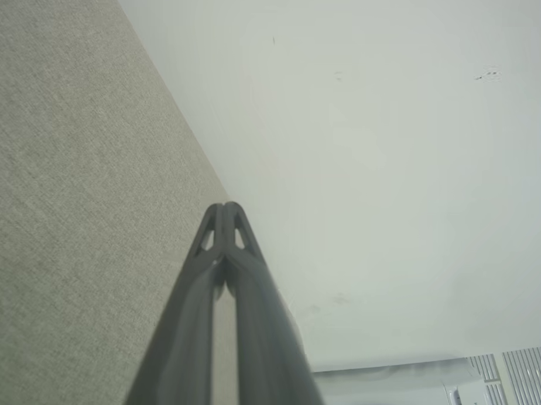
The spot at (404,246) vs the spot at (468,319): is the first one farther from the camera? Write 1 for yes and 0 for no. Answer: 0
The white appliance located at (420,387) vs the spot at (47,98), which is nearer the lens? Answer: spot at (47,98)
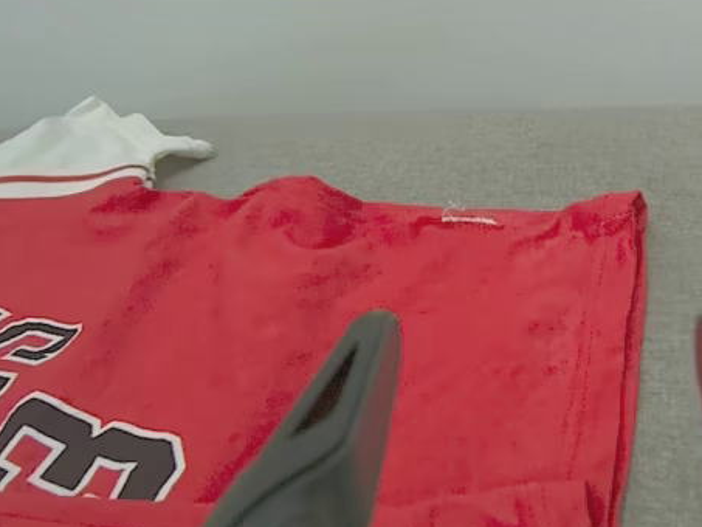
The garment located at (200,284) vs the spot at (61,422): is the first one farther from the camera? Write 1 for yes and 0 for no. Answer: 1
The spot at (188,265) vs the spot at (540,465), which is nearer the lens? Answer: spot at (540,465)
